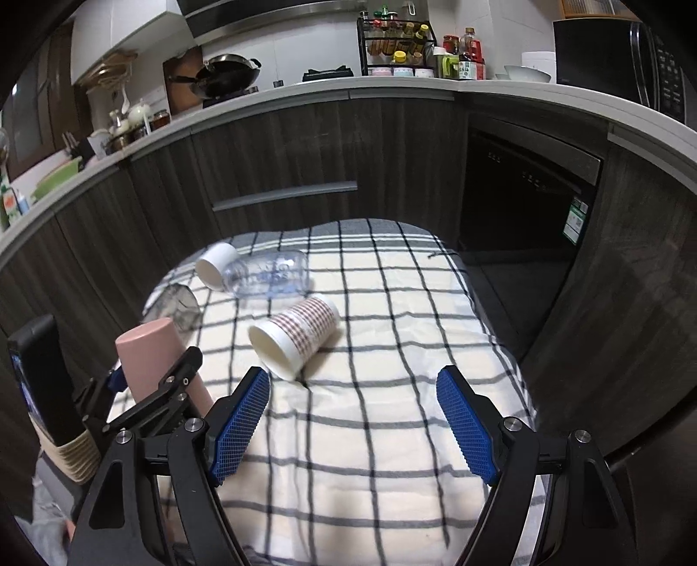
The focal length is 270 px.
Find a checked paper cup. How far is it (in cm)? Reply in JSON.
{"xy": [296, 340], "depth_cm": 26.8}
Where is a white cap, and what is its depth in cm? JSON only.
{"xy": [216, 270], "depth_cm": 39.5}
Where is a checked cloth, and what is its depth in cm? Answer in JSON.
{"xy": [392, 314], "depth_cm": 35.6}
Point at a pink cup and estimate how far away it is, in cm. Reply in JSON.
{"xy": [148, 353], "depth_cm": 15.7}
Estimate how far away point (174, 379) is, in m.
0.15
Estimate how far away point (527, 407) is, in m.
0.22
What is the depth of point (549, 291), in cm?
48.1
